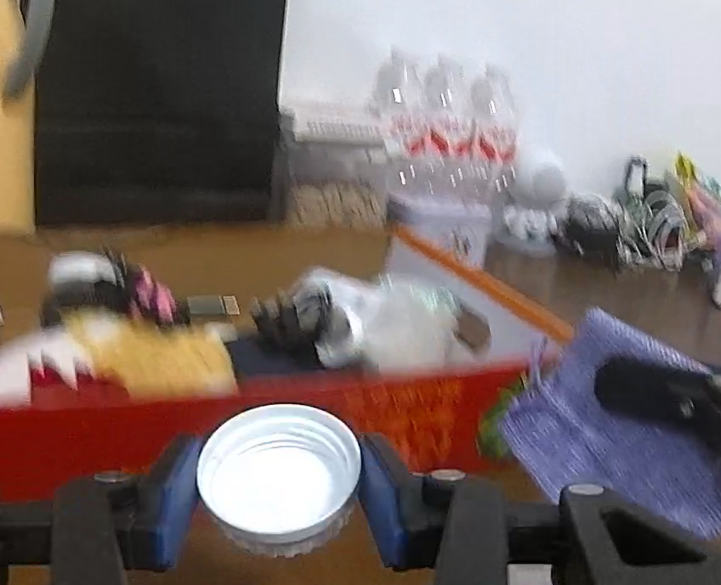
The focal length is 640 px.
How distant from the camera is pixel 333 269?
1.642 feet

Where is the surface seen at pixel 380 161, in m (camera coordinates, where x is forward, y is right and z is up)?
(0.615, 0.021, 0.128)

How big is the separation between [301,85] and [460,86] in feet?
0.646

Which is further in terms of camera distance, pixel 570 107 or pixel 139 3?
pixel 570 107

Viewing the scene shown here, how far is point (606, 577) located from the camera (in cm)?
7.1

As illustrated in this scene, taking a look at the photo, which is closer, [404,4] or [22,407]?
[22,407]

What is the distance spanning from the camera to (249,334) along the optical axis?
1.225 feet

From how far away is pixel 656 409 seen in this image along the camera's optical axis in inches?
7.54

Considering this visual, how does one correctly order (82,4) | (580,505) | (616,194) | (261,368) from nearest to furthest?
(580,505)
(261,368)
(82,4)
(616,194)

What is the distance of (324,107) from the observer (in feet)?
2.070

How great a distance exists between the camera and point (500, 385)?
0.299m

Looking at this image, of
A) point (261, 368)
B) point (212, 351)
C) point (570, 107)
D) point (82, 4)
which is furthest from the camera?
point (570, 107)

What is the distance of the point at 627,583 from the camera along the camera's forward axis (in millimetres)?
68

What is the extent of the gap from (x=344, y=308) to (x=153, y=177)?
0.306 metres

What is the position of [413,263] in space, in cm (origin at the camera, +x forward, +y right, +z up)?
(48.3, 4.1, 2.2)

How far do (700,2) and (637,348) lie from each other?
92.5 cm

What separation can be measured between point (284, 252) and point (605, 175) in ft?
2.013

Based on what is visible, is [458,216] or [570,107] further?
[570,107]

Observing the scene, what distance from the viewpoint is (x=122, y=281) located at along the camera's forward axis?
0.982ft

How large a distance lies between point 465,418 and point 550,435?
7.5 centimetres

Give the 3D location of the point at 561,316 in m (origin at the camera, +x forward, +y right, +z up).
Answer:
(0.588, 0.193, -0.022)

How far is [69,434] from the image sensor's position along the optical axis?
0.703 feet

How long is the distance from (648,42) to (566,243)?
34.5cm
